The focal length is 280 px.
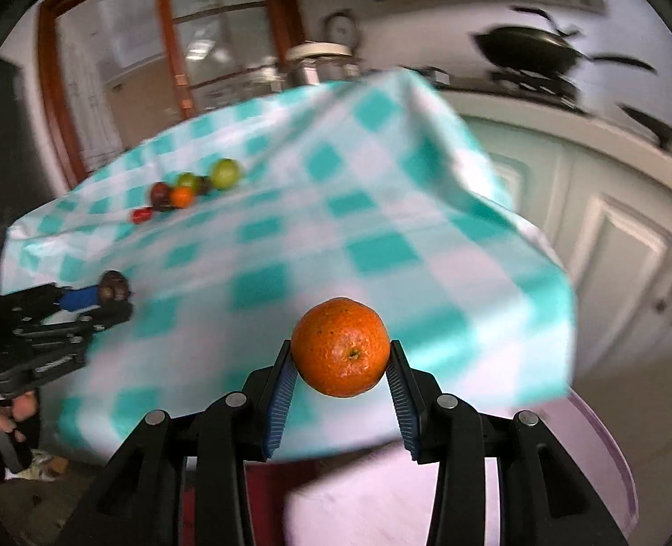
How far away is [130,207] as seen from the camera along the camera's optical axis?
518mm

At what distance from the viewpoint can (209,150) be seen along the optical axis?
21.22 inches

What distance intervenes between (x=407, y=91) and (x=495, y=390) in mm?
364

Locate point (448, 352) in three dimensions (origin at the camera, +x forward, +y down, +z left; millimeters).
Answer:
(164, 51, -73)

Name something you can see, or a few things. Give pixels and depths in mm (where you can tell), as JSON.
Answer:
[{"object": "round clock", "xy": [340, 25]}, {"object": "long counter", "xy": [563, 117]}, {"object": "white lid", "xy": [319, 50], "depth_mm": 877}, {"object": "worktop", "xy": [294, 234], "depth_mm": 297}, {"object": "black pan", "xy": [530, 50]}]

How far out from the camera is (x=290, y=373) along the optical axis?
106 millimetres

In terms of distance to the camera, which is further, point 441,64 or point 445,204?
point 441,64

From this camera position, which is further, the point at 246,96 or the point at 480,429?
the point at 246,96

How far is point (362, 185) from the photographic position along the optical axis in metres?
0.357

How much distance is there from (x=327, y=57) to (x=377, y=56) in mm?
262

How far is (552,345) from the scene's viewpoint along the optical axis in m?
0.175

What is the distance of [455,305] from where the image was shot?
0.181 metres

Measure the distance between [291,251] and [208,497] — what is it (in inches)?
9.52

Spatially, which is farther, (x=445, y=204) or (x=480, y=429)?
(x=445, y=204)

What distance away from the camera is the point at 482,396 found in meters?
0.185

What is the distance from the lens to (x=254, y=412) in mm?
74

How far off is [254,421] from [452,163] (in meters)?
0.299

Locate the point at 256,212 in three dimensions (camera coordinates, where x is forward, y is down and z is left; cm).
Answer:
(36.8, -8.4, 11.1)
